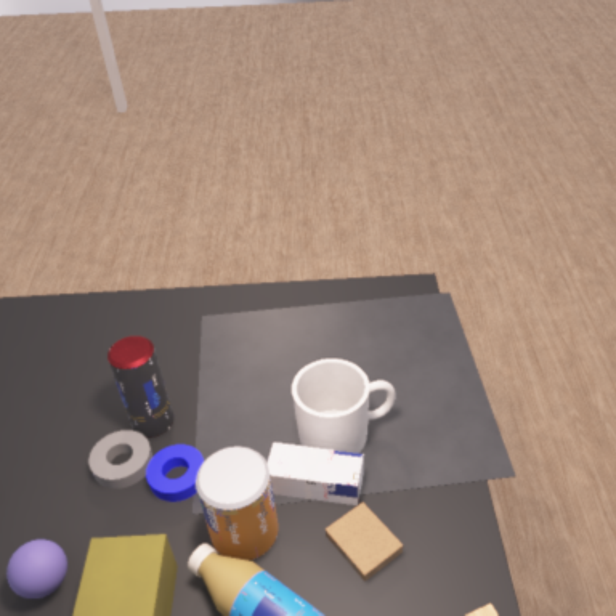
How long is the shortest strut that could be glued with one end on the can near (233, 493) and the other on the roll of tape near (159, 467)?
4 centimeters.
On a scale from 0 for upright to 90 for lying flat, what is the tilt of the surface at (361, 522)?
90°.
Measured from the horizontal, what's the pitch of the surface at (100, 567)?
0°.
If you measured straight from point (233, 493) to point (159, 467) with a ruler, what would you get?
17 centimeters.
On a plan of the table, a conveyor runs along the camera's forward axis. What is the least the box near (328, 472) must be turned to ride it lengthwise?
75°.
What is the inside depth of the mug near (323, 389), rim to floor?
9 centimeters.
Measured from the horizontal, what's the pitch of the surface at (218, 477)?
0°.
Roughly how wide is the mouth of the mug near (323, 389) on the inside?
8 centimeters.
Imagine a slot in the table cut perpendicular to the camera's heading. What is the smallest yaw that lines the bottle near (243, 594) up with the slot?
39°.
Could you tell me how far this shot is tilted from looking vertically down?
48°.
